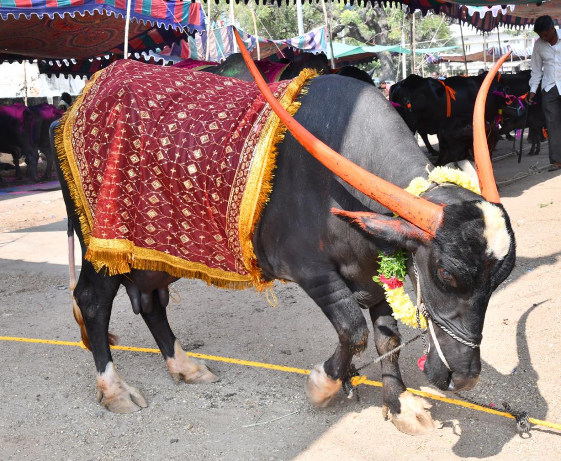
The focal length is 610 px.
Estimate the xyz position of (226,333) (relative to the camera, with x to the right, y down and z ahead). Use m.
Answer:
(-0.35, 0.67, 3.98)

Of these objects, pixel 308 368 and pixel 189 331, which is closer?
pixel 308 368

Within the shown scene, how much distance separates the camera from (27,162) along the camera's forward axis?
11.9 meters

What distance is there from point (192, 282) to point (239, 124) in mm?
2601

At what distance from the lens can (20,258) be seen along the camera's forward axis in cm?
610

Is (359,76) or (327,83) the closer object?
(327,83)

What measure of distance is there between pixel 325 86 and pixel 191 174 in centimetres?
72

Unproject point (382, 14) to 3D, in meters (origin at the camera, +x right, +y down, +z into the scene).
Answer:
(4.88, -10.36, 29.36)

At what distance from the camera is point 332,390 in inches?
109

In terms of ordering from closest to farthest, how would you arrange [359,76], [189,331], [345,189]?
[345,189]
[189,331]
[359,76]

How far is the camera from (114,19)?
8.41 metres

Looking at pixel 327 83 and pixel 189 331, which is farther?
pixel 189 331

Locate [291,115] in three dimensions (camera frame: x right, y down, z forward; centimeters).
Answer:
(4, -48, 254)

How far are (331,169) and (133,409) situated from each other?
5.41 feet

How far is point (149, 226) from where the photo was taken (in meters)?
2.93

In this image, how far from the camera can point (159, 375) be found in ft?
11.3

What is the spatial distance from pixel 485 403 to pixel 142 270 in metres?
1.77

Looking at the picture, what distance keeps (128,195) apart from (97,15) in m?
6.06

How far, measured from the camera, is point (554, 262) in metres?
4.46

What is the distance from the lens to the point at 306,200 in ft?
8.50

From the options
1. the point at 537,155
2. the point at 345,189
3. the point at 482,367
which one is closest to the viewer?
the point at 345,189

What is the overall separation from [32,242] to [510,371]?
539cm

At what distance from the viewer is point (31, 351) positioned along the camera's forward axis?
3875mm
